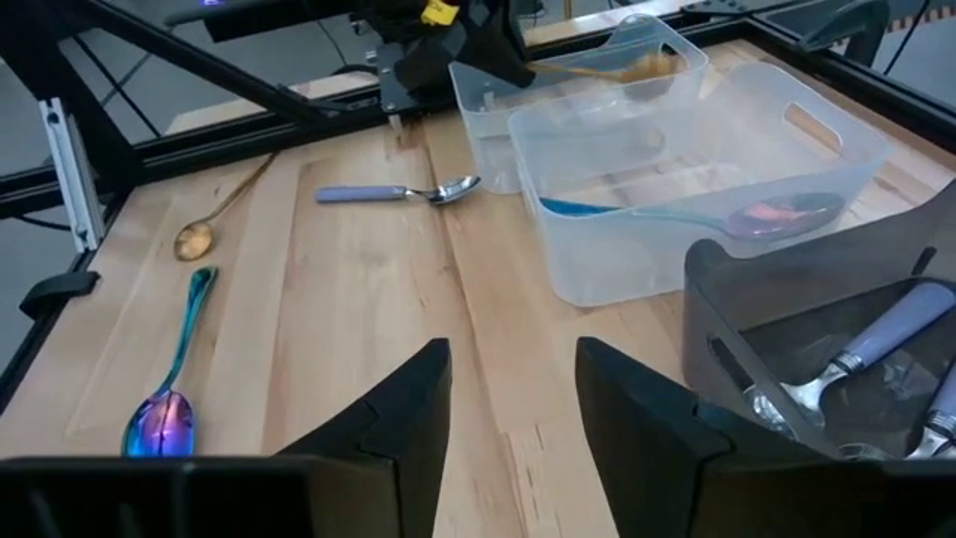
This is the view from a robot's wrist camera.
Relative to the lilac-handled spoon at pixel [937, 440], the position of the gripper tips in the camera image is higher.
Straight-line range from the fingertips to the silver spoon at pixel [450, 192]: 12.7 inches.
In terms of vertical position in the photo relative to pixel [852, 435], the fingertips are further up.
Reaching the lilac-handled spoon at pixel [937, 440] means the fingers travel 8.0 inches to the right, 3.7 inches down and 3.3 inches forward.
